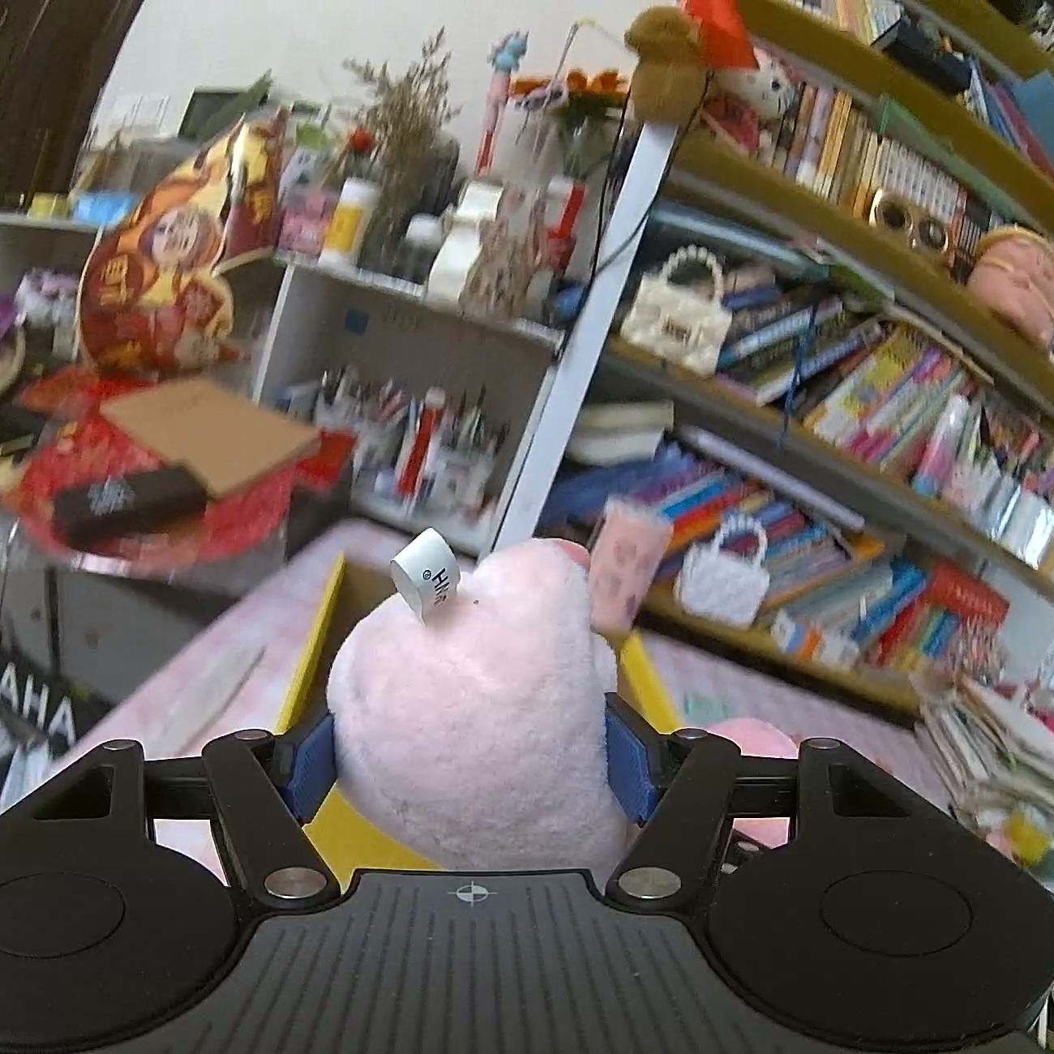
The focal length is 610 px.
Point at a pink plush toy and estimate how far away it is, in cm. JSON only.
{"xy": [471, 715], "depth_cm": 11.4}
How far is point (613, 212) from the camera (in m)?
0.63
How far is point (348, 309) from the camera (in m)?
1.00
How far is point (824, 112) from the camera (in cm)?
57.6
